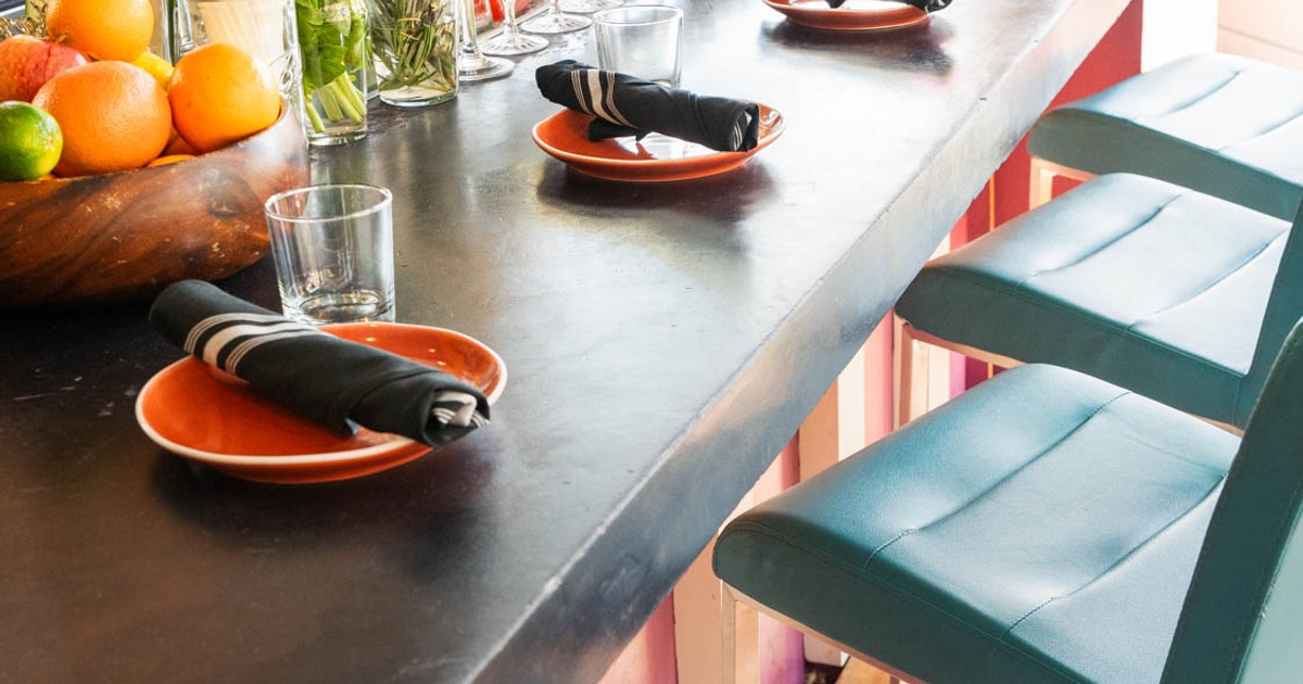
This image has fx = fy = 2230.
**What's the grasp width for the black cloth napkin at (318, 369)?**
Looks like 0.04 m.

**What's the grasp width for the water glass at (333, 252)?**
Somewhere near 0.07 m.

**How far should the jaws open to grab the orange fruit at (106, 117)?**
0.09 m, roughly.

**From end to end, how long is the orange ceramic plate at (289, 438)?**
It measures roughly 0.20 m.

**How far from the camera would you say the water glass at (333, 252) is?**
It's about 1.32 m away.

